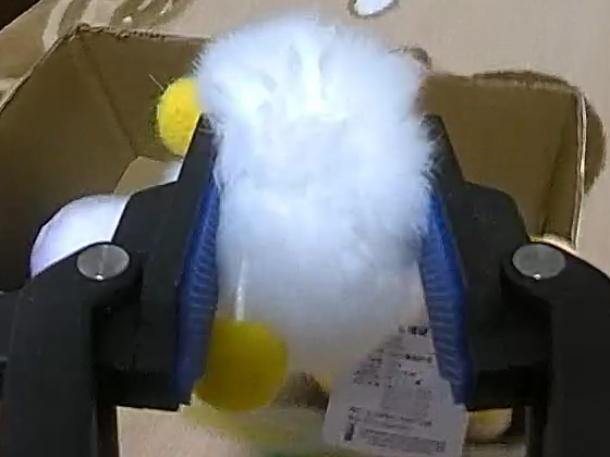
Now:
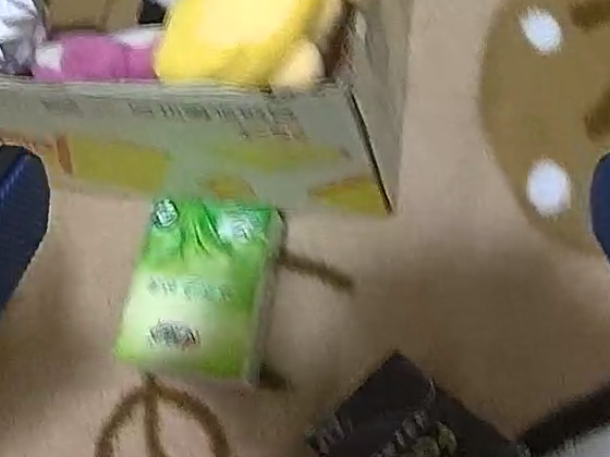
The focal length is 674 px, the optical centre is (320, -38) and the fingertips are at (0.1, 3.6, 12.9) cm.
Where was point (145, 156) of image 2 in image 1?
[265, 428]
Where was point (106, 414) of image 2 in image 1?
out of view
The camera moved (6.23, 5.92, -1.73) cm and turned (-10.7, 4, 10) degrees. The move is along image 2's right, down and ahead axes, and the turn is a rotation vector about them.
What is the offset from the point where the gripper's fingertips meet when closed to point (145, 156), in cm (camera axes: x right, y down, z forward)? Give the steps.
In image 1: (265, 428)
Lens distortion: too large to triangulate
Depth ≈ 25.0 cm
Right of the camera ≈ -6.8 cm
Down from the camera ≈ 7.6 cm
From the fingertips = (right, down, depth) - fingertips = (-6.8, 7.6, 25.0) - (0.1, 3.6, 12.9) = (-6.9, 4.0, 12.1) cm
Between the fingers? no
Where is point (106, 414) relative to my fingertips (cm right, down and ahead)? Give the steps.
In image 1: out of view, so can't triangulate
Depth ≈ 22.3 cm
Right of the camera ≈ -8.9 cm
Down from the camera ≈ 18.7 cm
From the fingertips = (right, down, depth) - fingertips = (-8.9, 18.7, 22.3) - (0.1, 3.6, 12.9) = (-9.0, 15.1, 9.4) cm
Between the fingers? no
